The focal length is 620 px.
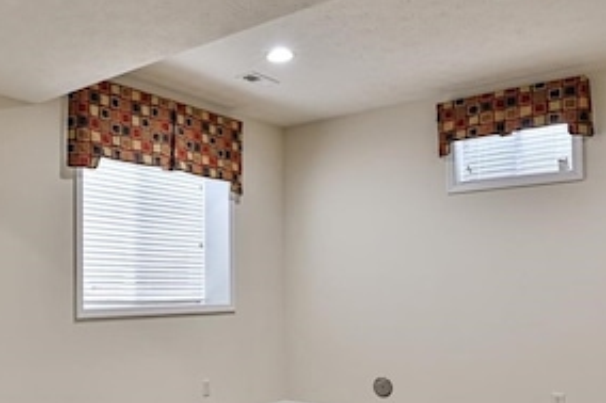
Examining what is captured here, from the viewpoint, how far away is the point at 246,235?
4.91 metres

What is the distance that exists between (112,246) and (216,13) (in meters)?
1.97

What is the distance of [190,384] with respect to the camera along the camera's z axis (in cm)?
423

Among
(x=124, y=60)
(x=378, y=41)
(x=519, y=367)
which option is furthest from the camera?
(x=519, y=367)

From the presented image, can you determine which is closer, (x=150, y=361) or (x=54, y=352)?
(x=54, y=352)

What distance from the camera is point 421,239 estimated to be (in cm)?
474

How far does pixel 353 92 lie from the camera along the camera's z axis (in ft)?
14.9

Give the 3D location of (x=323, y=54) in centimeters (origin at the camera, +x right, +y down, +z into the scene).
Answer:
(8, -80, 376)

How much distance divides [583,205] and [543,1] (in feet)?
4.84

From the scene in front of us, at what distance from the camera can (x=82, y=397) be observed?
3.44 meters

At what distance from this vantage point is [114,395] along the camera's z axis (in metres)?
3.64

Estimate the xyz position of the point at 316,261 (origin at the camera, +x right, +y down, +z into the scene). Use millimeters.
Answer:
(83, 501, 5145)

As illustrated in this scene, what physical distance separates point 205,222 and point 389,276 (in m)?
1.44

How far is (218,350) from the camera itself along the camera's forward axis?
452cm

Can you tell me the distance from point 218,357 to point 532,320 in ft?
6.95

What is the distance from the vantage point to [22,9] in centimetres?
231

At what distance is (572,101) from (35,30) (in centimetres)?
318

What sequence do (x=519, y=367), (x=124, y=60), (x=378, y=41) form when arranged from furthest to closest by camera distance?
(x=519, y=367) > (x=378, y=41) > (x=124, y=60)

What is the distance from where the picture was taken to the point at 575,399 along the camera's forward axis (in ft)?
13.4

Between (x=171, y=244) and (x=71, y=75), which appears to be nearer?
(x=71, y=75)

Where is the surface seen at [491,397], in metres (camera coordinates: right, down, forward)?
(1.24, 1.34, 4.34)

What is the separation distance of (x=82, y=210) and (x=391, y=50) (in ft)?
6.52

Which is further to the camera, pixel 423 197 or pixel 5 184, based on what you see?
pixel 423 197
